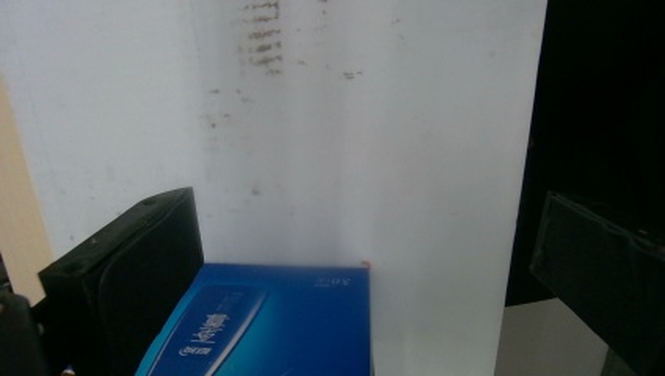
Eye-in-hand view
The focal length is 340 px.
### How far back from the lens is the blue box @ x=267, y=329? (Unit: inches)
10.4

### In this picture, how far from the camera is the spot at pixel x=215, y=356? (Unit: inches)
9.4

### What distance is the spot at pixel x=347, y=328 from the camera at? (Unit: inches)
10.5

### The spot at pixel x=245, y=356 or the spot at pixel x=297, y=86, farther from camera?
spot at pixel x=297, y=86

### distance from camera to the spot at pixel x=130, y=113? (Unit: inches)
13.0

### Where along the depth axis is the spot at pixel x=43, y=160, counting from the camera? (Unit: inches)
13.9

